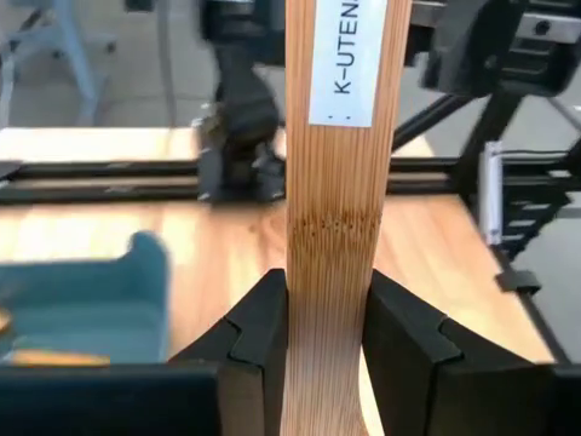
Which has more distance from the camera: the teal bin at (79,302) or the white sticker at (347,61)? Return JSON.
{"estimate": "teal bin"}
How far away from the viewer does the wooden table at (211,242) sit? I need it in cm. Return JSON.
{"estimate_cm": 53.6}
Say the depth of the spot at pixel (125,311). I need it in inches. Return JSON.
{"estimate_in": 17.5}
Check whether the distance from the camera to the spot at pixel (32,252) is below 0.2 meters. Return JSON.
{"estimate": false}
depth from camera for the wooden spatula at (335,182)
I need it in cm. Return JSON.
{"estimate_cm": 8.0}
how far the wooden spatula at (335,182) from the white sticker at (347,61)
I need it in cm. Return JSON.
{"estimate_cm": 2.3}
